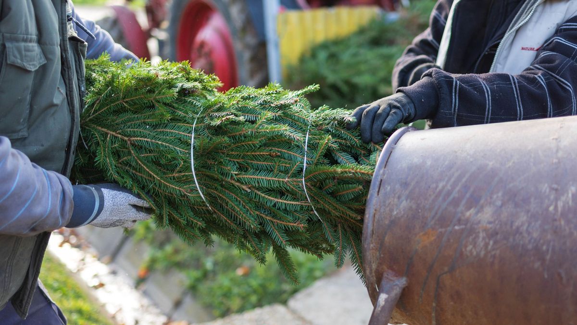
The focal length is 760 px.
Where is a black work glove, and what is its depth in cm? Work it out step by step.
Location: (382, 117)
Endpoints: (348, 129), (412, 102)
Apparent span = sqrt((412 - 348)**2 + (129 - 102)**2) = 69 px
True span ~ 19.0 cm
Depth = focal length * true span / apparent span = 760 * 19.0 / 69 = 209.3 cm
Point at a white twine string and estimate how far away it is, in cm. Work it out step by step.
Location: (193, 162)
Endpoints: (196, 115), (208, 208)
Apparent span = sqrt((208 - 196)**2 + (208 - 115)**2) = 94 px
True span ~ 26.2 cm
Depth = focal length * true span / apparent span = 760 * 26.2 / 94 = 211.8 cm
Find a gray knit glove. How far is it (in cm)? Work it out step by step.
Location: (120, 207)
Endpoints: (103, 206), (152, 211)
Apparent span = sqrt((152 - 103)**2 + (211 - 206)**2) = 49 px
True span ~ 14.0 cm
Depth = focal length * true span / apparent span = 760 * 14.0 / 49 = 217.1 cm
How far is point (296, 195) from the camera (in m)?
2.117
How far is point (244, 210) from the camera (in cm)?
212.4
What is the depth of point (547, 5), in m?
2.246
